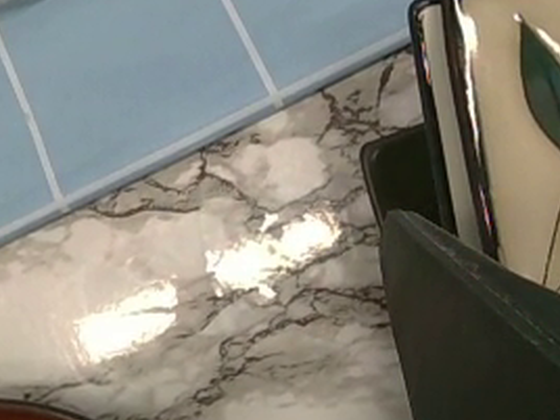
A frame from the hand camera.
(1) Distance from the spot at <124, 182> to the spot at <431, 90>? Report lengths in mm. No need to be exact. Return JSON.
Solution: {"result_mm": 112}
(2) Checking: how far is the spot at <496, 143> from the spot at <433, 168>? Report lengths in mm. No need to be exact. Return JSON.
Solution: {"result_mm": 18}
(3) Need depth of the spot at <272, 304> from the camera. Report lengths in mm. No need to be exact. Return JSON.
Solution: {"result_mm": 279}
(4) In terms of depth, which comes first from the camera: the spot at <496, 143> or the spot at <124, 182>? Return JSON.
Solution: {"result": "spot at <496, 143>"}
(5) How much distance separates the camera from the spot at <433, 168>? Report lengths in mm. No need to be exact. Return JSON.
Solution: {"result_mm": 230}
